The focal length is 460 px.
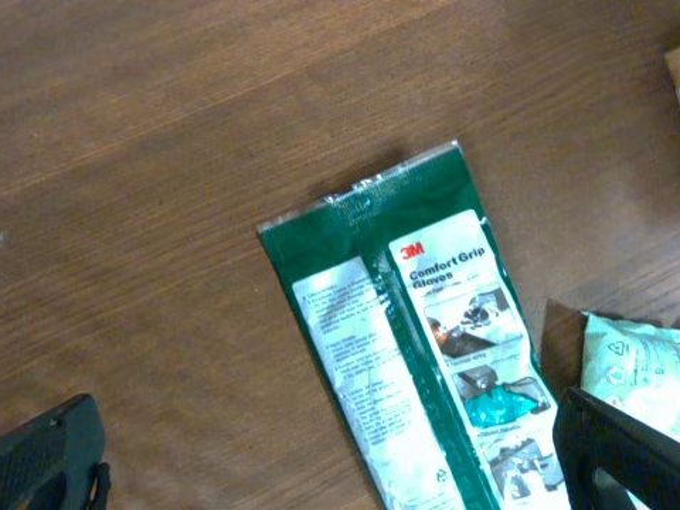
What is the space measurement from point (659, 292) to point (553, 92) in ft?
0.545

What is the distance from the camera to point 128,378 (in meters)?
0.301

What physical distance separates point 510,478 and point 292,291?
0.189m

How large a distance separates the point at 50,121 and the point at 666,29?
1.469ft

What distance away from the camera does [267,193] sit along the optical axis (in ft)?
1.031

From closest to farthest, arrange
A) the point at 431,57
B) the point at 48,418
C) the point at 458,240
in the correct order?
the point at 48,418 → the point at 458,240 → the point at 431,57

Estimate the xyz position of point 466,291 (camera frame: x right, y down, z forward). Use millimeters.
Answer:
(82, 23, 299)

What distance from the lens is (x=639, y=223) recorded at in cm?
33.9

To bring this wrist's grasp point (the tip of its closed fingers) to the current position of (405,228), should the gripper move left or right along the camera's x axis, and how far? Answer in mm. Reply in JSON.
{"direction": "right", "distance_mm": 46}

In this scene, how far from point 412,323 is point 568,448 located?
0.212m

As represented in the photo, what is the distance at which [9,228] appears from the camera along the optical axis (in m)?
0.297

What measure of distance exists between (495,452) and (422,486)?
52mm

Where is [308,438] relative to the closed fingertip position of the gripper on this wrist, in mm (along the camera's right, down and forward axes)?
(-19, 91, 216)

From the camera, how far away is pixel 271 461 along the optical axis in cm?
30.8

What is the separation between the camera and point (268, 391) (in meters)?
0.310

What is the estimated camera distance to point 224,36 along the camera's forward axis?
1.031 feet

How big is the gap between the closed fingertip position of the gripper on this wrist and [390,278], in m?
0.212

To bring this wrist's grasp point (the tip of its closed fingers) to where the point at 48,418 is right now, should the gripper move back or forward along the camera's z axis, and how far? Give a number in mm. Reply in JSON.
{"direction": "back", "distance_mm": 17}

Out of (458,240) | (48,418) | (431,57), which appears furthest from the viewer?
(431,57)

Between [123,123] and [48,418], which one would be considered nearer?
[48,418]

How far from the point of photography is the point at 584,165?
1.104 ft

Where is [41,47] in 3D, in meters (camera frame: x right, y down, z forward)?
(-0.200, -0.139, 0.302)

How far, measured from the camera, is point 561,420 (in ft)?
0.307

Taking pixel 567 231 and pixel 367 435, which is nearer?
pixel 367 435

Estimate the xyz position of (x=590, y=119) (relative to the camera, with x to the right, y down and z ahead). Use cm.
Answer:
(18.3, -9.9, 33.8)

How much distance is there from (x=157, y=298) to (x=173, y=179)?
0.265 ft
